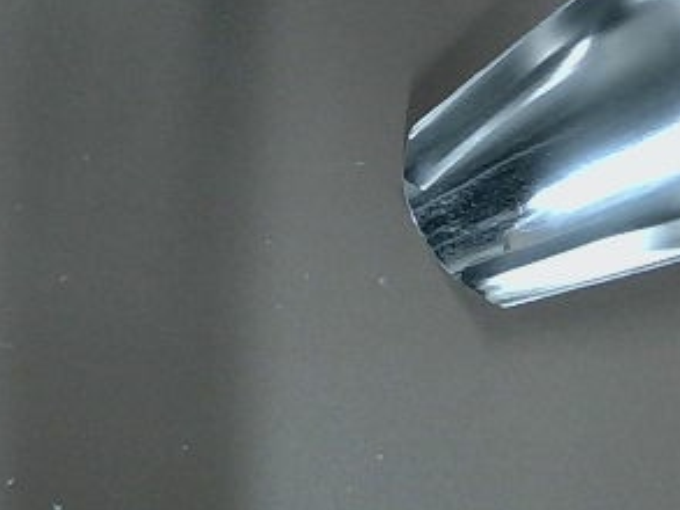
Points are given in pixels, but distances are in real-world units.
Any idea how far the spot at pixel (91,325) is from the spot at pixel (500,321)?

14.5 centimetres.

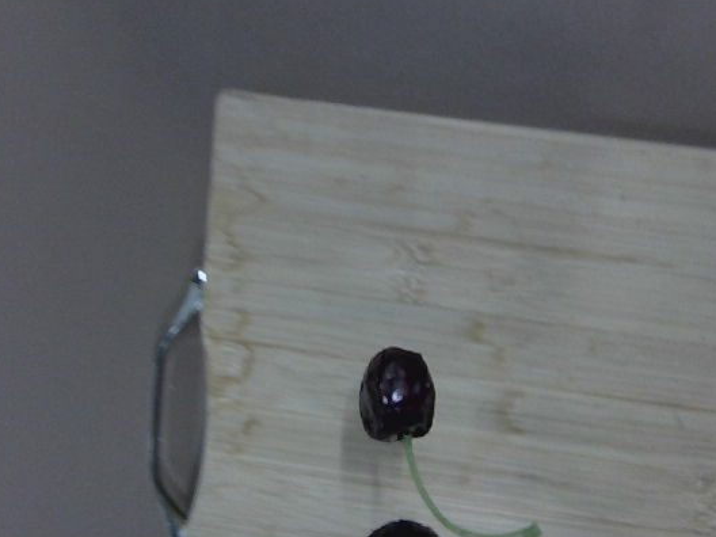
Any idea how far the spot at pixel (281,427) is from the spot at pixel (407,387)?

7.7 centimetres.

